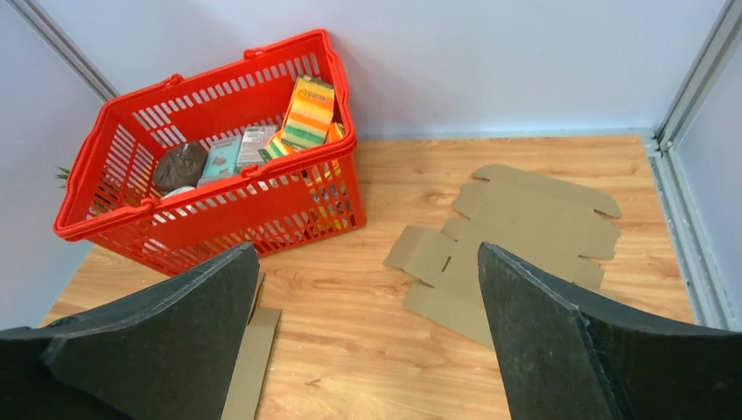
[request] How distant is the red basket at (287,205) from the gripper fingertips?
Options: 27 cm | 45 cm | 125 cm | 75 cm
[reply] 45 cm
